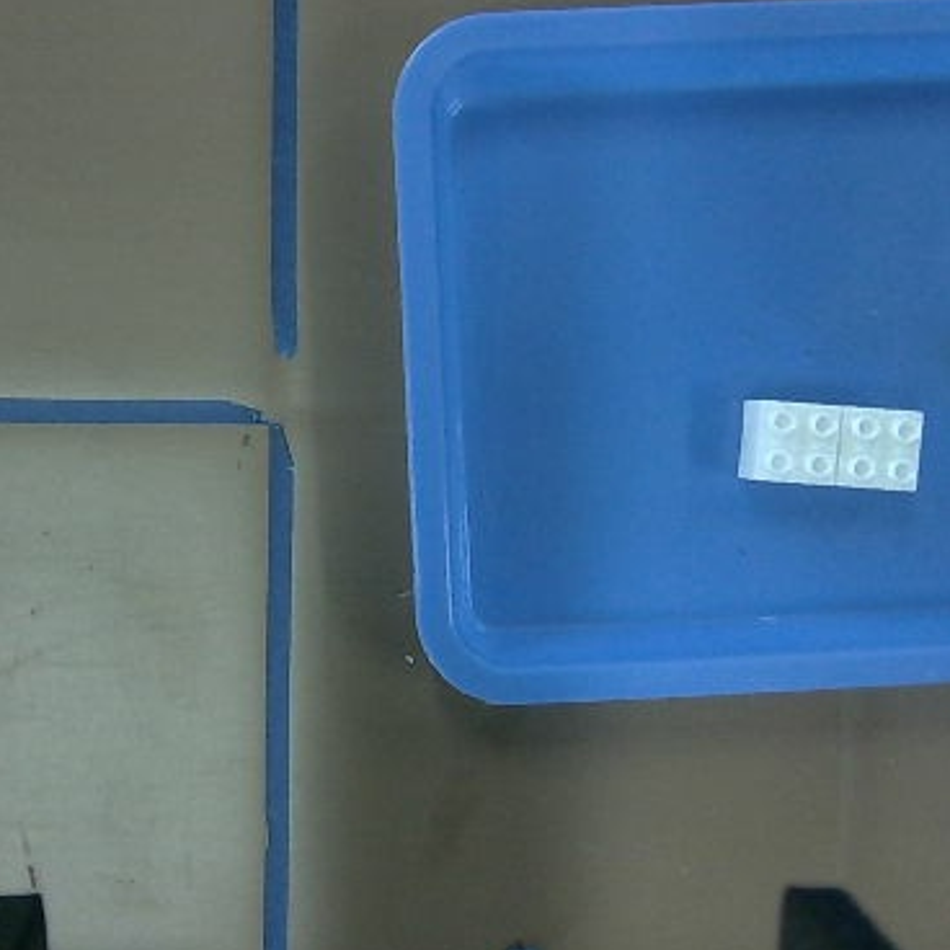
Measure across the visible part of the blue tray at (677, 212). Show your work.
Actual size ≈ 26.6 cm
Edge pixels: (767, 2), (795, 689)
Size in the image = √((795 - 767)² + (689 - 2)²) = 688 px
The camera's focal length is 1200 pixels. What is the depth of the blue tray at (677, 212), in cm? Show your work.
Depth = focal length × actual size / size in the image = 1200 × 26.6 / 688 = 46.4 cm
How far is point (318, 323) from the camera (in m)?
0.49
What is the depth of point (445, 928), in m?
0.51
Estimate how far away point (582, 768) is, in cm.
50.3
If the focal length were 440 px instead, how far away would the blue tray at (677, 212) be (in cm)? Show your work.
Depth = focal length × actual size / size in the image = 440 × 26.6 / 688 = 17.0 cm
